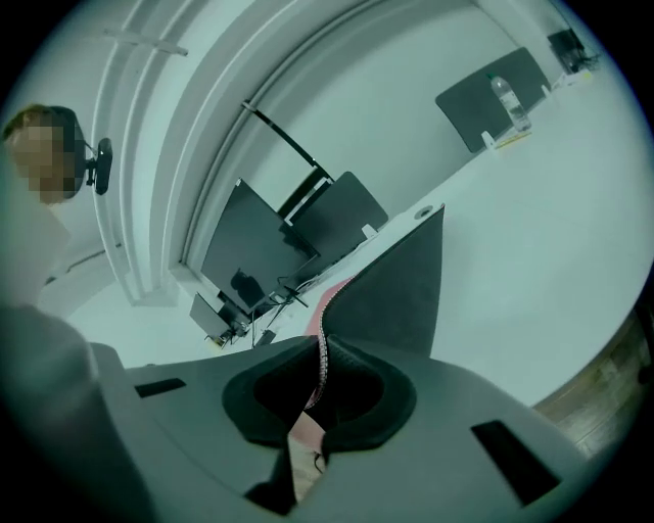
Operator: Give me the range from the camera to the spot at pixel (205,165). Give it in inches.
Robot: 33.1 in
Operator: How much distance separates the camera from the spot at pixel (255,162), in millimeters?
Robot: 840 mm
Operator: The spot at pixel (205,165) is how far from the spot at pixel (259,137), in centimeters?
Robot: 45.9 cm
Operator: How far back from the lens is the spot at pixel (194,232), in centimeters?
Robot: 123.4 cm
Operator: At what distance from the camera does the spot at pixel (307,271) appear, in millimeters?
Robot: 742 mm
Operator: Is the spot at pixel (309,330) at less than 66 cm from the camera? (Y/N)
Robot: Y
